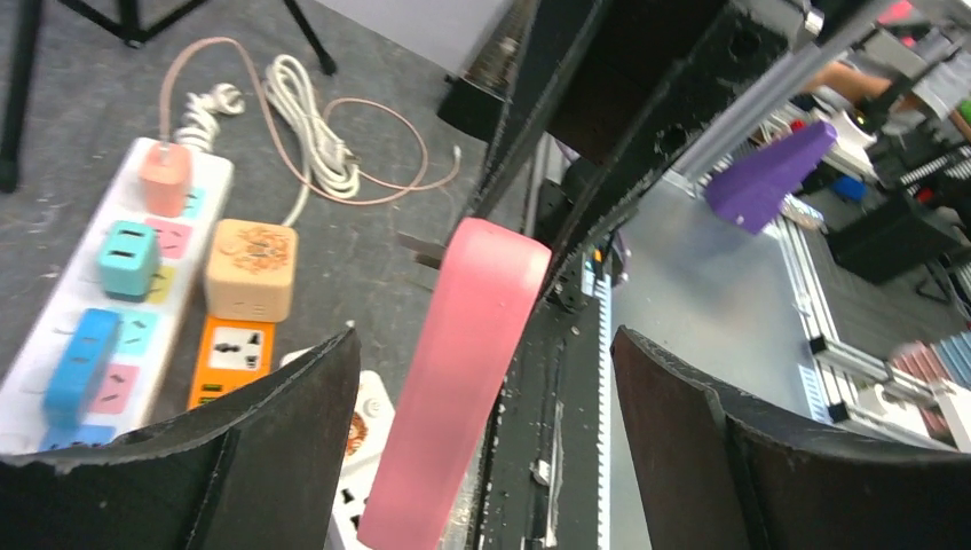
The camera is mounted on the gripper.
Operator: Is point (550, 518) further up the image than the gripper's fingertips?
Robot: no
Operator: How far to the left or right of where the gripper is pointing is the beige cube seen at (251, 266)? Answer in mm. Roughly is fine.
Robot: 169 millimeters to the left
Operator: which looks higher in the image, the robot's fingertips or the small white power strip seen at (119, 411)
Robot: the robot's fingertips
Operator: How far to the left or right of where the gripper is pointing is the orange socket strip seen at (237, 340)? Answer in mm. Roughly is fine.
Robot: 193 millimeters to the left
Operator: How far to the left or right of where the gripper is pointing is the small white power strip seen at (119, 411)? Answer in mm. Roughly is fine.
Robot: 243 millimeters to the left
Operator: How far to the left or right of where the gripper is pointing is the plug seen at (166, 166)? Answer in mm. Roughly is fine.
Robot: 251 millimeters to the left
